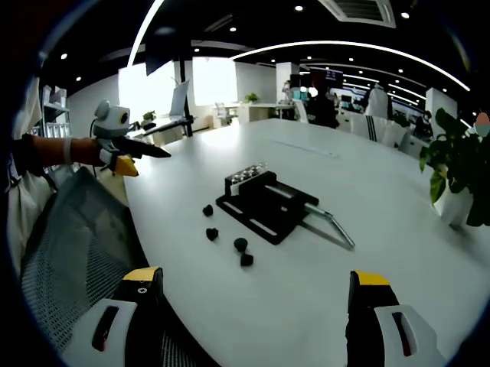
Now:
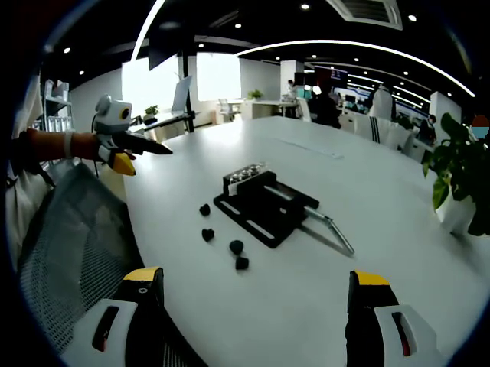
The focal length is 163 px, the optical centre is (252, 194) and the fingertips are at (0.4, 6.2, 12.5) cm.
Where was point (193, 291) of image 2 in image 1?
[198, 289]
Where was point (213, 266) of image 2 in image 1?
[217, 264]
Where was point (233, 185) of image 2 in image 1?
[235, 185]
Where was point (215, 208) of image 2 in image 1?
[218, 208]
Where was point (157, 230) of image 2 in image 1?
[160, 231]
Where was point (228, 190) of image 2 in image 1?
[230, 191]
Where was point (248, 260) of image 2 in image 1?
[253, 257]
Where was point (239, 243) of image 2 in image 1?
[243, 240]
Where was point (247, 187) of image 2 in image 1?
[248, 187]
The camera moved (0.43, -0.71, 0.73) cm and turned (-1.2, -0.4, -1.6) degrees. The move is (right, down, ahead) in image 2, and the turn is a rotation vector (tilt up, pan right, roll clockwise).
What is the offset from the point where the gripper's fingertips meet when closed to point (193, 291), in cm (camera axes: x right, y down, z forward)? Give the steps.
Same point in image 1: (198, 289)
Lens distortion: too large to triangulate
Estimated depth ≈ 16.2 cm
Right of the camera ≈ -7.2 cm
Down from the camera ≈ 11.7 cm
From the fingertips = (right, down, depth) - fingertips = (-7.2, 11.7, 16.2) - (0.4, 6.2, 12.5) = (-7.6, 5.5, 3.7) cm
Between the fingers? no
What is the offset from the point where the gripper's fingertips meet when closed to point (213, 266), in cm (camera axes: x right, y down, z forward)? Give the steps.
Same point in image 1: (217, 264)
Lens distortion: small
Corrected for the turn = (217, 264) rotated by (1.2, 0.4, 1.6) degrees = (217, 259)
Shift in y = 259 - 266 = -7 px, too small to triangulate
Estimated depth ≈ 19.4 cm
Right of the camera ≈ -5.1 cm
Down from the camera ≈ 9.4 cm
From the fingertips = (right, down, depth) - fingertips = (-5.1, 9.4, 19.4) - (0.4, 6.2, 12.5) = (-5.5, 3.2, 6.9) cm
Between the fingers? no
